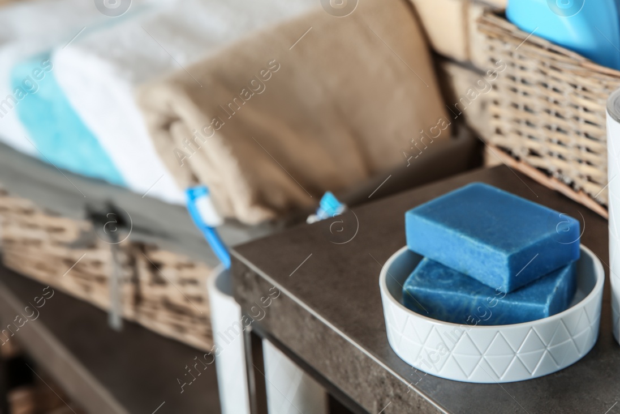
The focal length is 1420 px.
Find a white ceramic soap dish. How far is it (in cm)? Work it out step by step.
Location: (493, 341)
Edge pixels: (387, 332), (597, 330)
Size in pixels = √((597 - 387)² + (332 - 330)²) = 210 px
Actual size ≈ 10.3 cm
Depth = focal length · actual size / size in pixels = 1420 · 10.3 / 210 = 69.6 cm
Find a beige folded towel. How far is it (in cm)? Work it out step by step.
Location: (300, 108)
Edge pixels: (161, 157), (430, 62)
Size in pixels = √((430 - 161)² + (157 - 62)²) = 285 px
Actual size ≈ 19.8 cm
Depth = focal length · actual size / size in pixels = 1420 · 19.8 / 285 = 98.7 cm
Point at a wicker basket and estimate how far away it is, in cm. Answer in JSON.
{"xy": [580, 90], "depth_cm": 81.0}
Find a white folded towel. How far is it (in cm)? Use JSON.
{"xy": [168, 51], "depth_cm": 100.9}
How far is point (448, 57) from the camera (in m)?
1.103
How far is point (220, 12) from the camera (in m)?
1.061
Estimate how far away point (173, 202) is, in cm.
99.3
